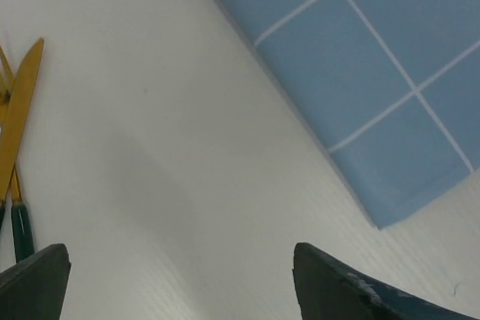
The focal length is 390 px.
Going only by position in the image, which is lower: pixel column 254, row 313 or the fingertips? Pixel column 254, row 313.
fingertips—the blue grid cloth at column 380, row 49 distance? 0.194 meters.
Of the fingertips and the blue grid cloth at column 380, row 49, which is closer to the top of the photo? The blue grid cloth at column 380, row 49.
